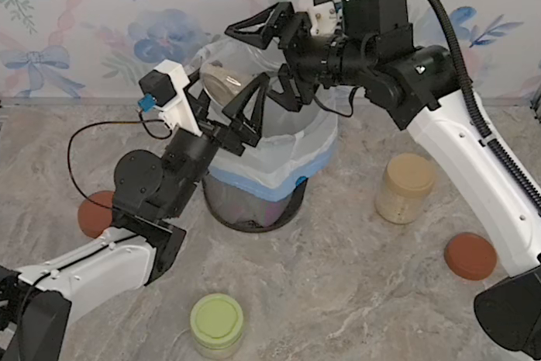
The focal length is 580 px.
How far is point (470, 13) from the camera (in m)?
1.106
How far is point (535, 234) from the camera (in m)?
0.523
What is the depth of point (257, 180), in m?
0.842
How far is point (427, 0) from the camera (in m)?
0.618
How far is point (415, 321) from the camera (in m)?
0.935
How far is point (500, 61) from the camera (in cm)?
119.4
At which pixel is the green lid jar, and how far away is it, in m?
(217, 322), 0.858 m
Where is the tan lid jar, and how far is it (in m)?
(404, 189), 0.960 m
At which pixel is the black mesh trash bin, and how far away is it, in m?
(239, 210), 0.980 m
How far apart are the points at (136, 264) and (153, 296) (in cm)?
35.3
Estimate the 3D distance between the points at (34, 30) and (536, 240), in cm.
96.2
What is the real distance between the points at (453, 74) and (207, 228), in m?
0.568
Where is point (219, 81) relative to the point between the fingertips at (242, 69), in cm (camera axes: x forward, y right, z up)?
-3.4, -2.8, -2.0
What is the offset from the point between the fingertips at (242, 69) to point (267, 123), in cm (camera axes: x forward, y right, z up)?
-2.6, 3.0, -7.1
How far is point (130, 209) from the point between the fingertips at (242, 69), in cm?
23.7
